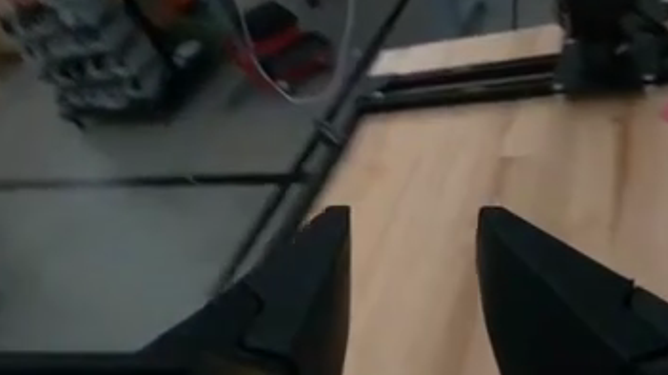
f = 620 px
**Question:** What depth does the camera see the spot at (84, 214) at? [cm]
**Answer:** Around 344.6 cm.

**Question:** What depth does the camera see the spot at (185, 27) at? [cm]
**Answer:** Around 406.2 cm.

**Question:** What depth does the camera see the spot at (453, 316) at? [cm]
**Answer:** Around 62.0 cm.

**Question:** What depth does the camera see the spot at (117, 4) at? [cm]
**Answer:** Around 370.6 cm.

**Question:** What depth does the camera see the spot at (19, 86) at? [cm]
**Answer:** Around 569.4 cm.

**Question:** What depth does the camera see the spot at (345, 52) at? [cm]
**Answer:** Around 347.9 cm.

